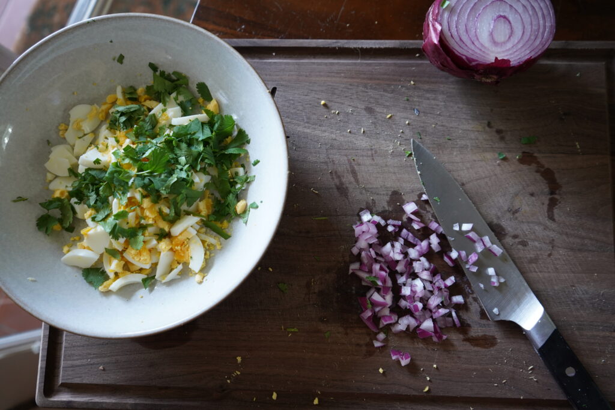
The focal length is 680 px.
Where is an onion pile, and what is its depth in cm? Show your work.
Location: (403, 280)
Opposite edges: (369, 211), (421, 337)
Size in the image = √((421 − 369)² + (337 − 211)²) = 136 px
Actual size ≈ 9.9 cm
Distance = focal length × actual size ÷ size in the image = 680 × 9.9 ÷ 136 = 49.5 cm
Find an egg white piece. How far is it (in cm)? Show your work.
Location: (189, 119)
Opposite edges: (171, 122), (208, 117)
Size in the image = √((208 − 171)² + (122 − 117)²) = 37 px
Actual size ≈ 2.6 cm
Distance = focal length × actual size ÷ size in the image = 680 × 2.6 ÷ 37 = 47.8 cm
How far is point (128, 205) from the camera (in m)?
0.458
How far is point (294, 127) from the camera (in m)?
0.510
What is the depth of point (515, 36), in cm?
49.2
